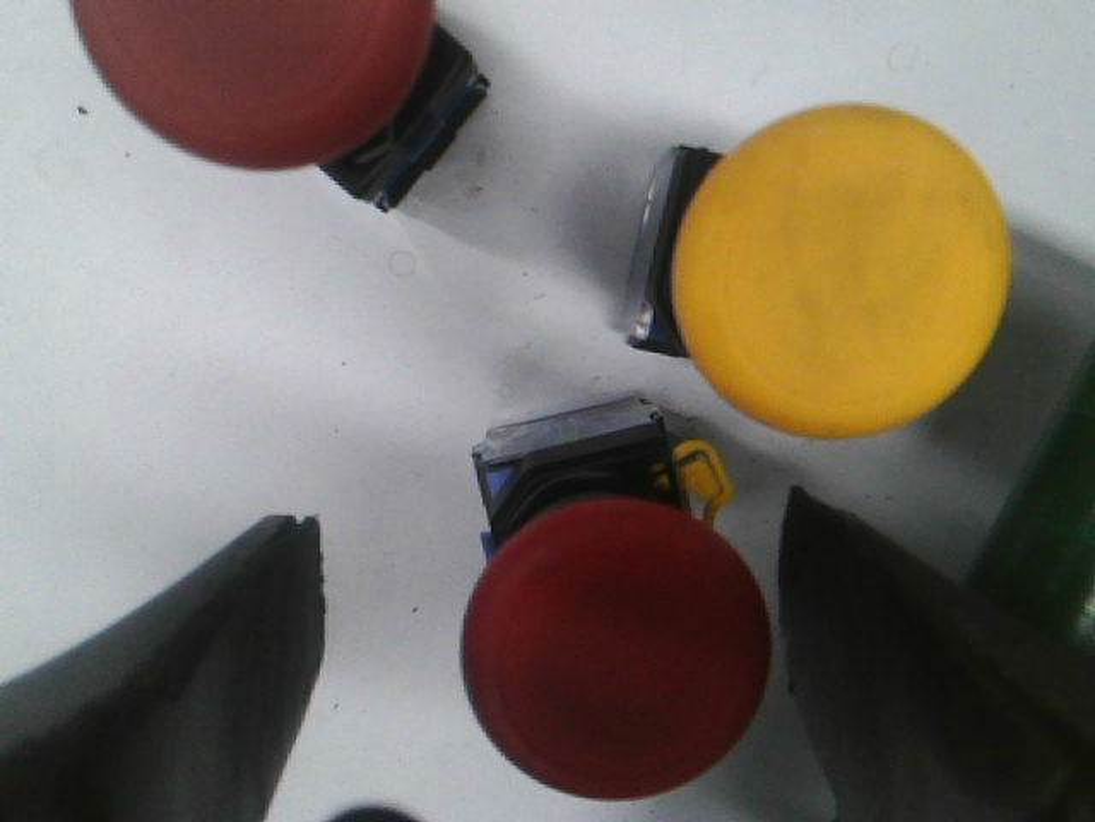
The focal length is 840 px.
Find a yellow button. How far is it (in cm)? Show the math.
Location: (842, 264)
Opposite edges: (765, 422), (917, 119)
Size in pixels = √((917 − 765)² + (422 − 119)²) = 339 px
Real size ≈ 3.8 cm
Distance = focal length × real size / size in pixels = 840 × 3.8 / 339 = 9.4 cm
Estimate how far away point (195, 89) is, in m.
0.089
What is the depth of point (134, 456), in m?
0.171
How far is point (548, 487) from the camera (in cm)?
13.9
